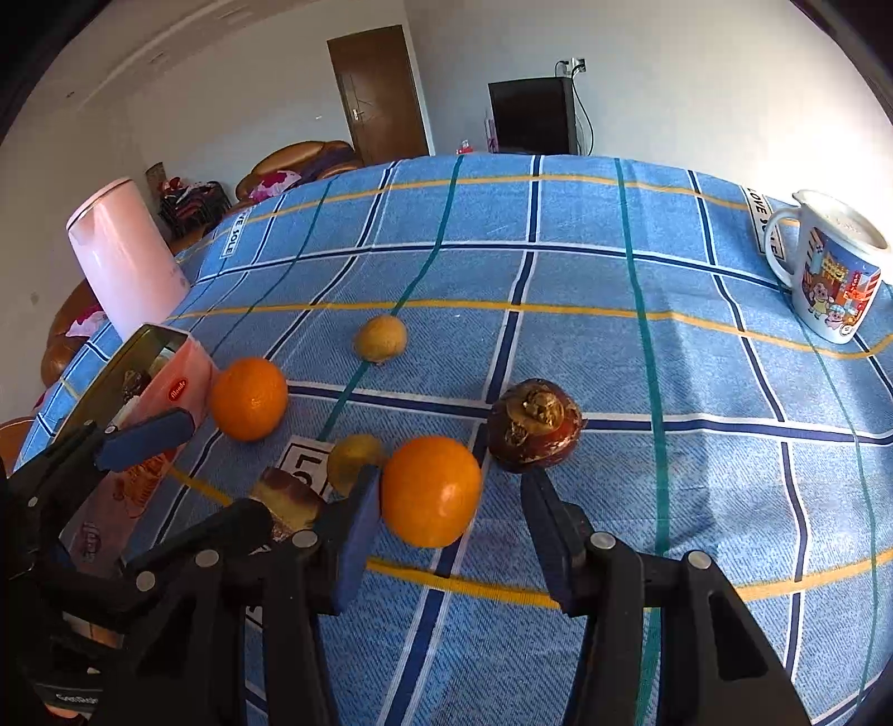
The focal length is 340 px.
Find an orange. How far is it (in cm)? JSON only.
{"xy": [432, 485], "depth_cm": 10.1}
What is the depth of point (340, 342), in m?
0.210
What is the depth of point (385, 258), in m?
0.272
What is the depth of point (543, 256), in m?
0.238
